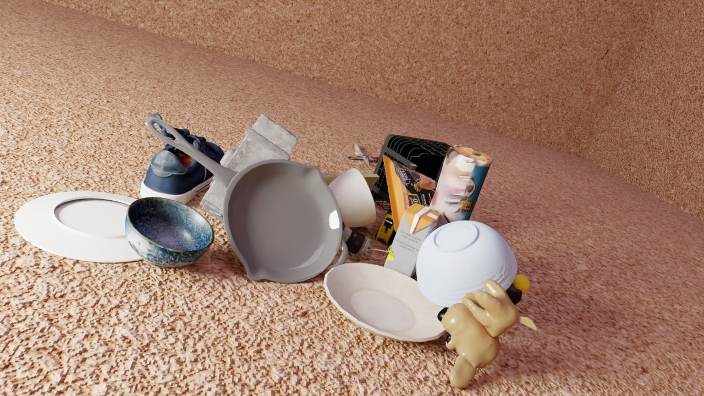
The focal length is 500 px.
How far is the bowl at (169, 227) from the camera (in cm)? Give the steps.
Edges: (125, 232), (213, 232)
Real size ≈ 11.7 cm
Apparent size = 213 - 125 = 88 px
Depth = focal length * real size / apparent size = 500 * 11.7 / 88 = 66.5 cm
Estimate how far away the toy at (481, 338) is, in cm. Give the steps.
Edges: (523, 276), (453, 386)
Real size ≈ 17.1 cm
Apparent size = sqrt((523 - 453)^2 + (386 - 276)^2) = 130 px
Depth = focal length * real size / apparent size = 500 * 17.1 / 130 = 65.8 cm
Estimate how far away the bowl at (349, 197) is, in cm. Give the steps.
Edges: (344, 172), (365, 226)
Real size ≈ 11.2 cm
Apparent size = sqrt((365 - 344)^2 + (226 - 172)^2) = 58 px
Depth = focal length * real size / apparent size = 500 * 11.2 / 58 = 96.6 cm
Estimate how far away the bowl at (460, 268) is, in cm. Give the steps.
Edges: (416, 263), (517, 263)
Real size ≈ 15.0 cm
Apparent size = 517 - 416 = 101 px
Depth = focal length * real size / apparent size = 500 * 15.0 / 101 = 74.3 cm
